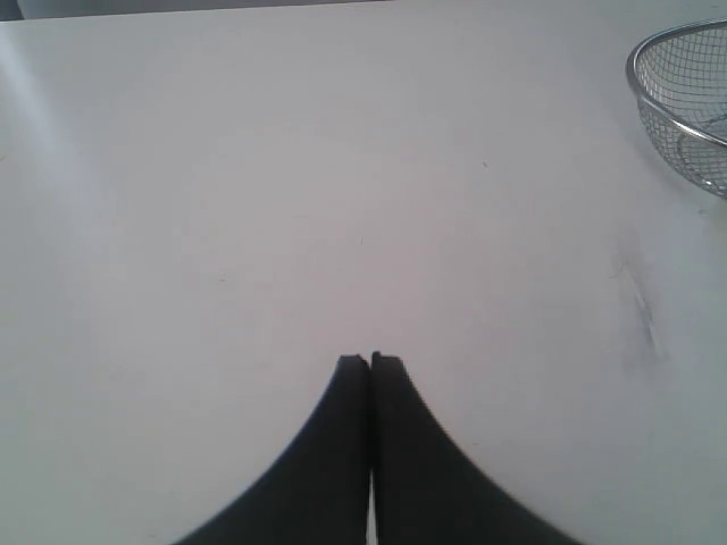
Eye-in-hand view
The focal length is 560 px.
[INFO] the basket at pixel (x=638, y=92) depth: 345 millimeters
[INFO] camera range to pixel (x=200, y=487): 225 millimeters
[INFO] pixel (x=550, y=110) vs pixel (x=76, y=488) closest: pixel (x=76, y=488)
